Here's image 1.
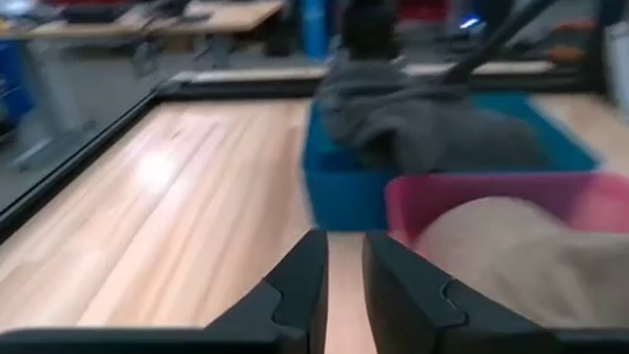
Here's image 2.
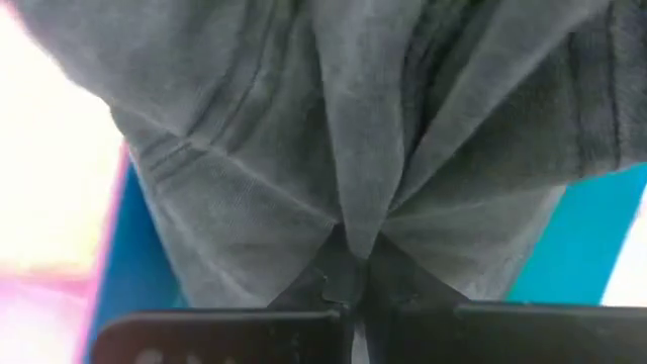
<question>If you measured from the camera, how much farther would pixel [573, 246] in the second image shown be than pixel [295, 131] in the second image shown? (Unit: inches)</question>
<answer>1.5 in.</answer>
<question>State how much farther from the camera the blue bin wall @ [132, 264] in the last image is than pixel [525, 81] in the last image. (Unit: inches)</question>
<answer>2.3 in.</answer>
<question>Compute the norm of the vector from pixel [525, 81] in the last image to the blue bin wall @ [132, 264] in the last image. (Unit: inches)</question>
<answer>6.2 in.</answer>
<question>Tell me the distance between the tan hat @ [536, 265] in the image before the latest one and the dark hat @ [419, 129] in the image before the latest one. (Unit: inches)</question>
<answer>5.6 in.</answer>
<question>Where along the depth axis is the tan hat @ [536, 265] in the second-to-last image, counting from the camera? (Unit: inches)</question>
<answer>9.2 in.</answer>
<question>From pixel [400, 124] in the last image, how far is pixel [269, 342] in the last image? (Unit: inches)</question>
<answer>2.4 in.</answer>
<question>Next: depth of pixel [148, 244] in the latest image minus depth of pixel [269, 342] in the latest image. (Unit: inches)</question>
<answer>4.4 in.</answer>
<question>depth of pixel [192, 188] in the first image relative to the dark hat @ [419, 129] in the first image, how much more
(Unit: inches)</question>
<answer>5.2 in.</answer>
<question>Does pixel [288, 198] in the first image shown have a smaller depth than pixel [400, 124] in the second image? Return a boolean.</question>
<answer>False</answer>
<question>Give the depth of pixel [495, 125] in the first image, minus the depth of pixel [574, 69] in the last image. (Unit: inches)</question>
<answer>11.9 in.</answer>
